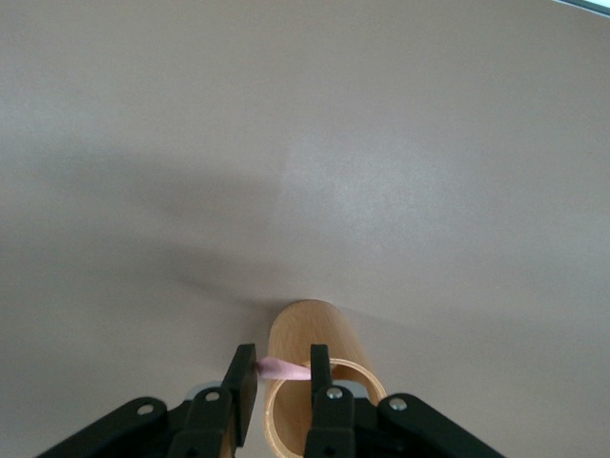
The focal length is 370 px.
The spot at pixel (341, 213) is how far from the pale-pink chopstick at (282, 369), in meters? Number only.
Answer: 0.172
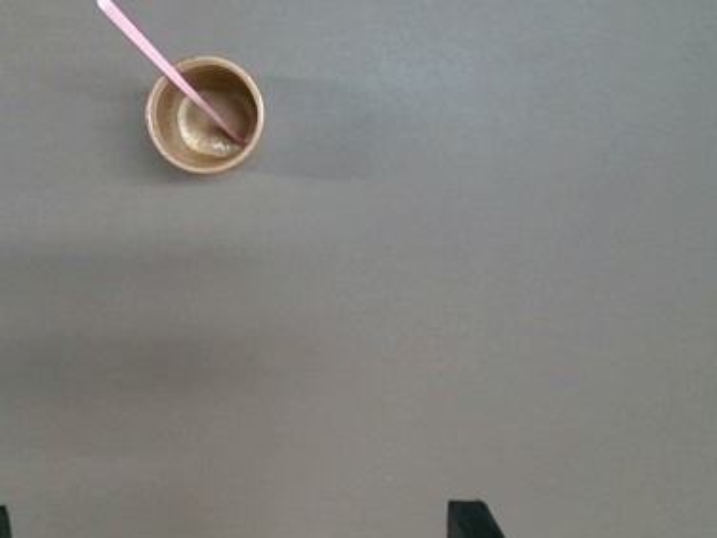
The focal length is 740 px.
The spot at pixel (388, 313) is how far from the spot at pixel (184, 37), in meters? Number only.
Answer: 0.297
